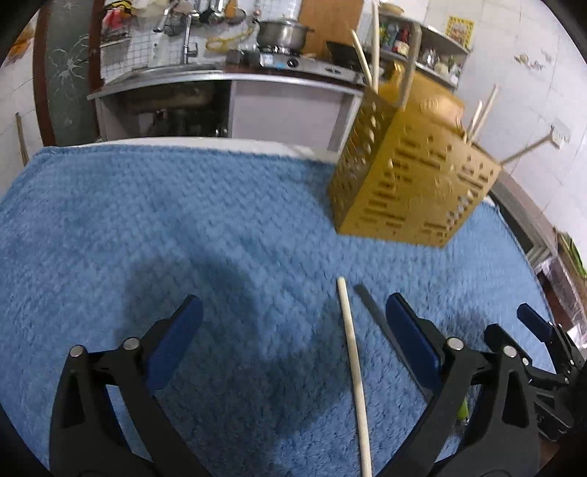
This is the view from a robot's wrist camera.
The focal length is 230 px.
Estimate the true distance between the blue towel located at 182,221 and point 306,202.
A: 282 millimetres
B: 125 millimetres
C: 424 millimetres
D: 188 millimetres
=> B: 125 millimetres
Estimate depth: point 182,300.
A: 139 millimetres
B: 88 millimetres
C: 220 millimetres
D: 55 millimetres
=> A: 139 millimetres
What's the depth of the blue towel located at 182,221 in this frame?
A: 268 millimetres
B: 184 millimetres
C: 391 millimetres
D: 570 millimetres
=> B: 184 millimetres
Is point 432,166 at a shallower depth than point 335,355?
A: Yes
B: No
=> B: No
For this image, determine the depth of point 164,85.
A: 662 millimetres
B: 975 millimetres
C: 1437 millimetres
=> A: 662 millimetres
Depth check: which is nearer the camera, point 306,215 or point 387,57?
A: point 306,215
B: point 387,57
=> A: point 306,215
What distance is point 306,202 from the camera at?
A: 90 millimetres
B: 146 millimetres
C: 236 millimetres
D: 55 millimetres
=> C: 236 millimetres
